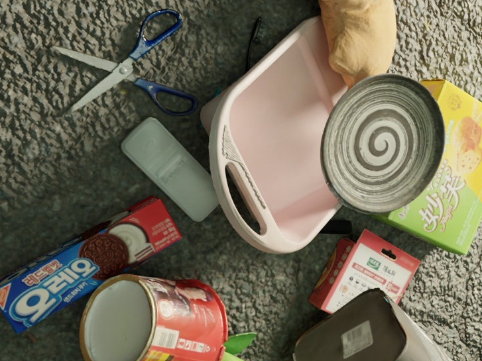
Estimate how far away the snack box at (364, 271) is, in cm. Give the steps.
Endpoints: (372, 232), (327, 313)
Real span ≈ 13.2 cm
Span in the image = √((372 − 327)² + (313 − 232)²) = 93 px
Focal length ≈ 610 px
Distance from the camera = focal length × real span / span in the image = 610 × 13.2 / 93 = 86.6 cm
